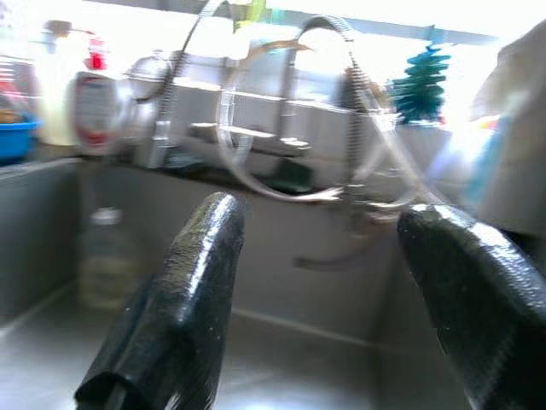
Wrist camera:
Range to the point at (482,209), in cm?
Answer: 41.1 centimetres
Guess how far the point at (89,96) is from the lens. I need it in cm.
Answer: 54.5 centimetres
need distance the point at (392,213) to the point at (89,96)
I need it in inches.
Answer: 19.3 inches
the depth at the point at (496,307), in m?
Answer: 0.061 metres
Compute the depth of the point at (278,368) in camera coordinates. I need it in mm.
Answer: 492 millimetres
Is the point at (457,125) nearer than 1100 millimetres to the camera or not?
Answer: yep
